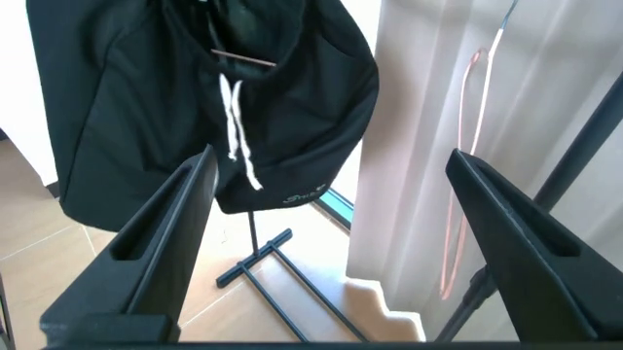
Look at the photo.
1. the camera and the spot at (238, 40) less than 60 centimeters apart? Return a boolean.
true
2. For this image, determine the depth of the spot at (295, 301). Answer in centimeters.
about 128.1 centimeters
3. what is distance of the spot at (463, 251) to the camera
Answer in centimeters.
about 83.4 centimeters
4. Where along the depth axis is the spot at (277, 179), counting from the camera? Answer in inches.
about 21.7 inches
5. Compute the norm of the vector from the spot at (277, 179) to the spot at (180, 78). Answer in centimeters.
about 22.3 centimeters
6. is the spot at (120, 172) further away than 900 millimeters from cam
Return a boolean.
false
